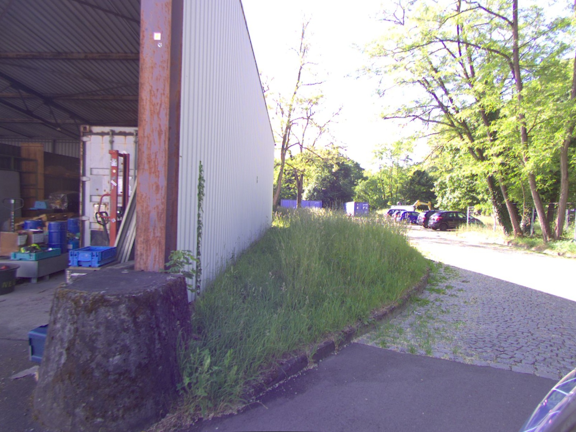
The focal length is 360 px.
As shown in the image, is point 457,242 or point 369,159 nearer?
point 457,242

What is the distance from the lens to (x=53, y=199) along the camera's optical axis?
10444mm

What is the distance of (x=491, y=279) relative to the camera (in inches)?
319

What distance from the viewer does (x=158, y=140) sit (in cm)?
339

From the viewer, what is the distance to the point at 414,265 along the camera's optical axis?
7863 millimetres

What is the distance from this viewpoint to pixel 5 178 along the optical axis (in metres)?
10.4

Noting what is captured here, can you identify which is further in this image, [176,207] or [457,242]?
[457,242]

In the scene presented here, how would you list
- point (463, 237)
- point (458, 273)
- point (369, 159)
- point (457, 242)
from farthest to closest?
1. point (369, 159)
2. point (463, 237)
3. point (457, 242)
4. point (458, 273)

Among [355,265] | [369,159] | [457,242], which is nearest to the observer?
[355,265]

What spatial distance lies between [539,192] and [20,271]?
19.1m

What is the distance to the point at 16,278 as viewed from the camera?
5.36 metres

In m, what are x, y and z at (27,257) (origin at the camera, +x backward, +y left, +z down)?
(-5.38, 4.00, 0.62)

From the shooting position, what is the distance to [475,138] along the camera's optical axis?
2119cm

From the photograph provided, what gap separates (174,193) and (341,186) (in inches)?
2937

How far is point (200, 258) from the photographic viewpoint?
4.83 meters

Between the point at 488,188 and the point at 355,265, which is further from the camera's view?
the point at 488,188

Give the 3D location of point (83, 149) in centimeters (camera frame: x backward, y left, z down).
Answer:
(-644, 376, -117)

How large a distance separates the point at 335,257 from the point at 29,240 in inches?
210

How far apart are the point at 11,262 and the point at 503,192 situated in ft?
72.7

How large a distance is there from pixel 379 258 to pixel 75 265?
18.0 feet

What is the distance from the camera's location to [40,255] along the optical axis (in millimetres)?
5496

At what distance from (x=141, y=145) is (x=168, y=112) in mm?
512

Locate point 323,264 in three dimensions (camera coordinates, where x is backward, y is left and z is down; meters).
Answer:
(-6.46, -0.63, 0.83)
